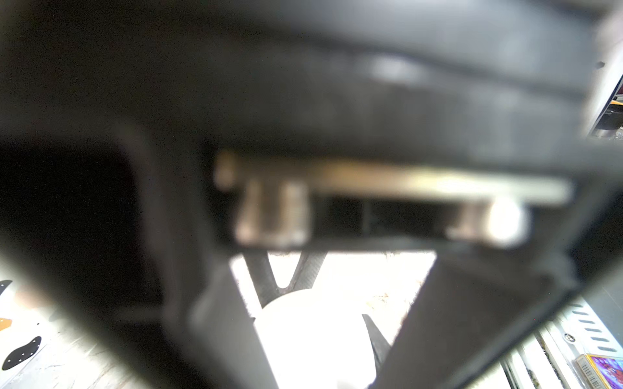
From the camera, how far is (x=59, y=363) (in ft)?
1.15

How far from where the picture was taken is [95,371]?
0.34m

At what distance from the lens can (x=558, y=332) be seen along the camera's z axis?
0.29m

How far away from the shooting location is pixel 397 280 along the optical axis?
38.6cm

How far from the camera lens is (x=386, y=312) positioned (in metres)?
0.35

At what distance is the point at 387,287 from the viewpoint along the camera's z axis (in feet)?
1.24

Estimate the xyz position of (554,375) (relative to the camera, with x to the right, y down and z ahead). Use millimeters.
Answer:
(306, 196, 266)

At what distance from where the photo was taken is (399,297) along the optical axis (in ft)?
1.19

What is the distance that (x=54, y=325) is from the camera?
16.13 inches

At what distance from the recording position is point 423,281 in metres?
0.06
